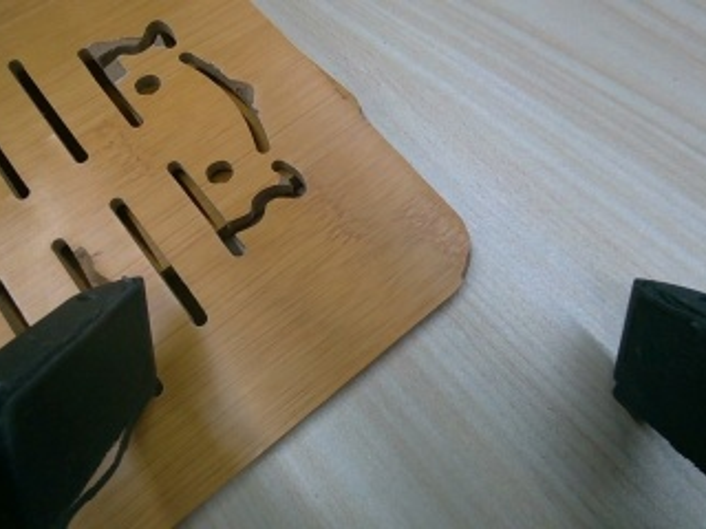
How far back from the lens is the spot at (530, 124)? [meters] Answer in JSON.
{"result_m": 0.127}

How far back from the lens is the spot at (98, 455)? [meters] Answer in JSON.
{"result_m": 0.065}

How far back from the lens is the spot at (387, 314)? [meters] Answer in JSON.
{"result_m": 0.102}

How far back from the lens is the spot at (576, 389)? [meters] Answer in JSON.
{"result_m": 0.098}

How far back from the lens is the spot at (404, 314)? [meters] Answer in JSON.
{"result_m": 0.103}

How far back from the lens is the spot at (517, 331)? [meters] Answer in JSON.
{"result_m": 0.103}

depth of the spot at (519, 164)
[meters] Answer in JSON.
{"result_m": 0.122}

